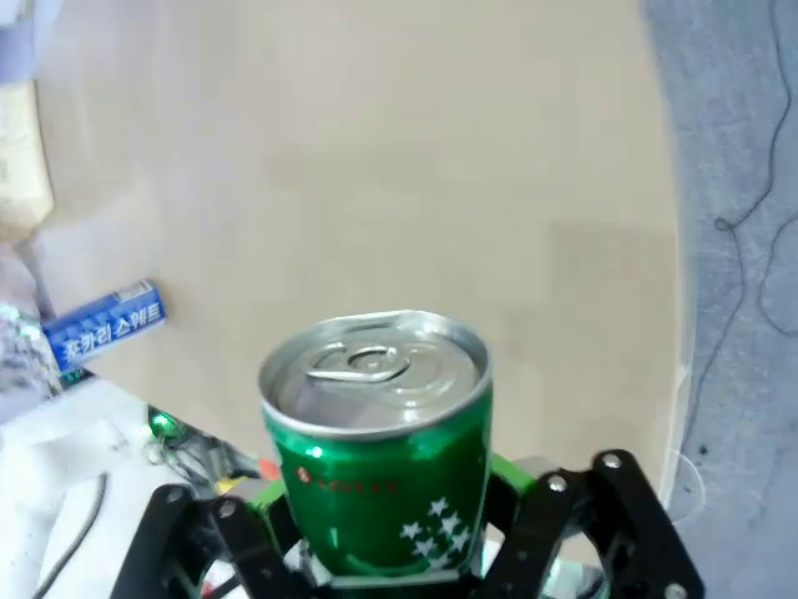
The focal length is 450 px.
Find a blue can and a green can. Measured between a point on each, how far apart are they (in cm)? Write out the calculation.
Blue can: at (81, 333), depth ≈ 33.6 cm
Green can: at (378, 399), depth ≈ 9.4 cm
Offset across the image ≈ 28.5 cm
Depth offset = 33.6 − 9.4 = 24.2 cm
Straight-line distance = √(offset across the image² + depth offset²) = √(28.5² + 24.2²) = 37.4 cm
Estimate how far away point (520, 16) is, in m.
0.15
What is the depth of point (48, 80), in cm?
47.1
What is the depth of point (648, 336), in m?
0.17
